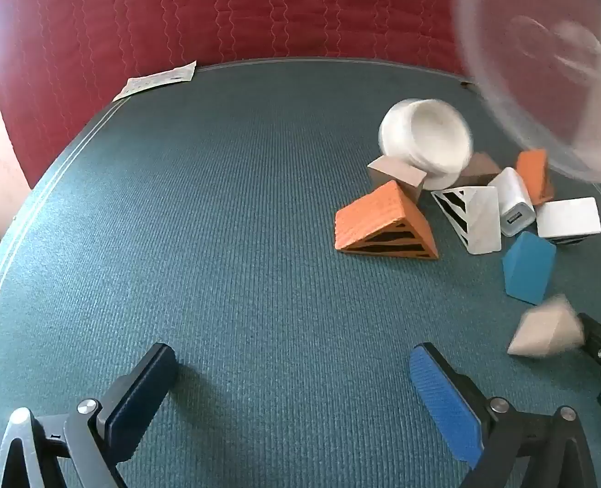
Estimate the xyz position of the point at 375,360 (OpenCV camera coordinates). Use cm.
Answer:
(3.2, 4.8, 10.9)

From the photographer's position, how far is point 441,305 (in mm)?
126

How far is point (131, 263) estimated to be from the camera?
0.463 ft

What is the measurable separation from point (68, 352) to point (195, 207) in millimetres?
117

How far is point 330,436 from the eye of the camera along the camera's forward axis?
8.8 cm

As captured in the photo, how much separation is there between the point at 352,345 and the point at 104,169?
256 millimetres

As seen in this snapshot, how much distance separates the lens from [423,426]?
3.49 inches

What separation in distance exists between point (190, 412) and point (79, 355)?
6.9 cm

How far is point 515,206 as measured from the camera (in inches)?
5.92

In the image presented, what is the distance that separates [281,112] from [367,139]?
0.313 ft

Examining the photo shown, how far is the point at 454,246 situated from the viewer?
0.152 meters

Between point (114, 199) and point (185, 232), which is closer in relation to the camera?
point (185, 232)

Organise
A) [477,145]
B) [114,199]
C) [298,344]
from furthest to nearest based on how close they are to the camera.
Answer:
1. [477,145]
2. [114,199]
3. [298,344]

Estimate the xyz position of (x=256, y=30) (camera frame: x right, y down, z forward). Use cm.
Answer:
(-7.8, -39.7, 41.2)

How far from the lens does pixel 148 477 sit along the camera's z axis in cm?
7.1

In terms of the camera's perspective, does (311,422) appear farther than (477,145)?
No

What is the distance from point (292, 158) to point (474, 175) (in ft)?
0.457

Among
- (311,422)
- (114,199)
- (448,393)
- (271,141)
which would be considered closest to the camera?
(448,393)

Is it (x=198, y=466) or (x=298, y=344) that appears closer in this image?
(x=198, y=466)

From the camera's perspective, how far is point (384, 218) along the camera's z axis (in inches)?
5.16

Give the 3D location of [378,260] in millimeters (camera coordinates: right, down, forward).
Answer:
(40, 8, 144)

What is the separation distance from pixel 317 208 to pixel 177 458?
149 mm

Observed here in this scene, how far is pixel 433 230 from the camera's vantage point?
160mm
